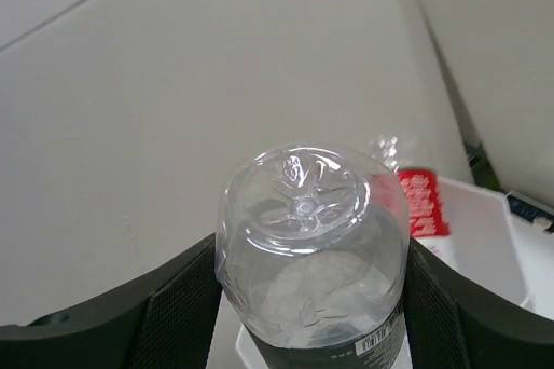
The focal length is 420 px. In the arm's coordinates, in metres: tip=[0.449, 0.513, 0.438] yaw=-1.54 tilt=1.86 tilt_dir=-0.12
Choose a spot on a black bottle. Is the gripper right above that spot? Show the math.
Black bottle: pixel (309, 288)
Spot straight below the gripper: (312, 245)
Gap right in the image ≈ 0.006 m
Gap up in the image ≈ -0.034 m
Image right, in the arm's axes = (cos(yaw), sin(yaw)) = (cos(-1.54), sin(-1.54)) = (0.031, -1.000)
Image up, in the arm's axes = (-sin(yaw), cos(yaw)) = (1.000, 0.031)
Move = gap right · image right + gap up · image up = 0.006 · (0.031, -1.000) + (-0.034) · (1.000, 0.031) = (-0.034, -0.007) m
Target = tip + move = (0.449, 0.513) + (-0.034, -0.007) = (0.415, 0.506) m
Length of the move = √((-0.034)² + (-0.007)²) = 0.035 m
Lined up (within 0.02 m)? 0.035 ≥ 0.02, so no
